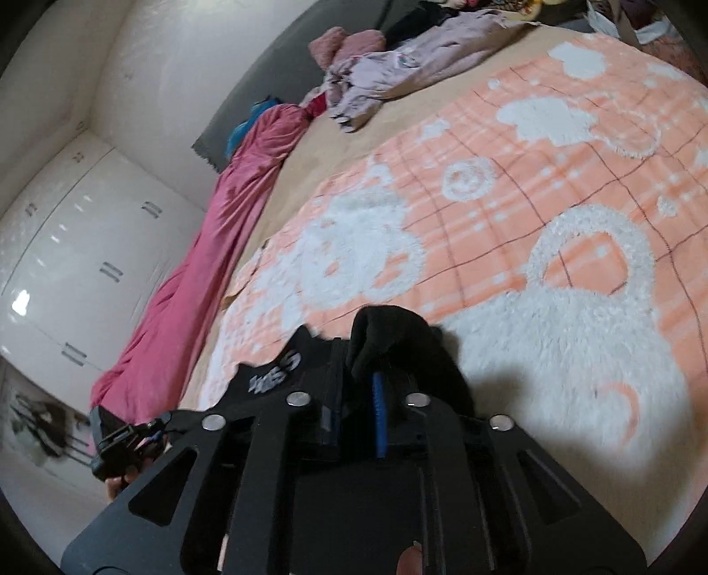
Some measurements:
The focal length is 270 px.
**Question:** What distance separates the point at (x=488, y=265) from the lilac garment @ (x=390, y=71)?
**Answer:** about 66.0 centimetres

**Question:** What distance separates the blanket @ (x=552, y=199) from the point at (x=337, y=49)?
**Answer:** about 153.2 centimetres

**Question:** What distance separates the point at (x=149, y=259) from the point at (x=396, y=128)?
**Answer:** about 245.6 centimetres

**Question:** What distance separates the point at (x=331, y=319) from the point at (x=213, y=162)?
**Answer:** about 224.9 centimetres

**Question:** Camera-to-lilac garment @ (x=390, y=71) range?
**Answer:** about 55.7 centimetres

**Question:** Depth check: is the blanket @ (x=552, y=199) in front of the point at (x=149, y=259) from the camera's point of view? (yes/no)
**Answer:** yes

